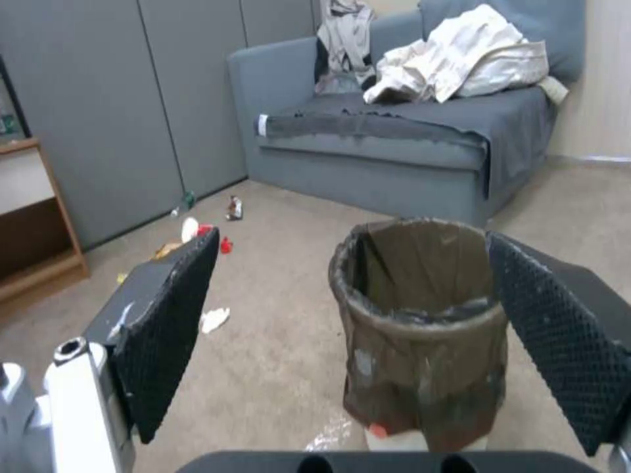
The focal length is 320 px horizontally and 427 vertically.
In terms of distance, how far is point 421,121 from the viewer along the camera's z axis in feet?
3.41

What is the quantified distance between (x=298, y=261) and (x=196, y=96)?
1.14 meters

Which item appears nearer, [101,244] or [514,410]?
[514,410]

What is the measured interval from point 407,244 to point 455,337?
245 millimetres

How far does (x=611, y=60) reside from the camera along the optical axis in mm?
1235

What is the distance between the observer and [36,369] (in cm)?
91.4

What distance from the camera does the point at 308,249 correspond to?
3.929 ft

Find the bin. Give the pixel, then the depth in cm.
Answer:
(420, 328), 35.6 cm

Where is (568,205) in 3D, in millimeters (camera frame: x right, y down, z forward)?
(861, -96, 1093)

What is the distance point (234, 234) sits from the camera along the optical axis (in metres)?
1.44

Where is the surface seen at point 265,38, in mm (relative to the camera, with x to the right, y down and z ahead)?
(-319, -970, 2023)

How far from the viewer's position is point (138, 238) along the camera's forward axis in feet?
5.27

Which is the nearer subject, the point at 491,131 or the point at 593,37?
the point at 491,131

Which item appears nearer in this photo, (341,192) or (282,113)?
(341,192)

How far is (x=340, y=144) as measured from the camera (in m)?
1.34

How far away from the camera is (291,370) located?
745 millimetres

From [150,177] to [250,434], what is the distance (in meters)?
1.47

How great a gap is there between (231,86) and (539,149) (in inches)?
63.09
